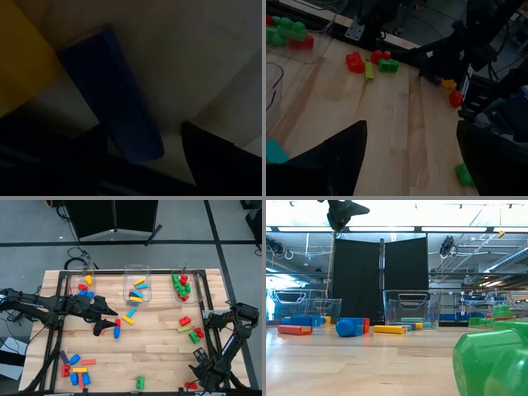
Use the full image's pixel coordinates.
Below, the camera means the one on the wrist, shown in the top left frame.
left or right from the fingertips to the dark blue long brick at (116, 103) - left
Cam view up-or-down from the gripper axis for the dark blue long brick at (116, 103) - up
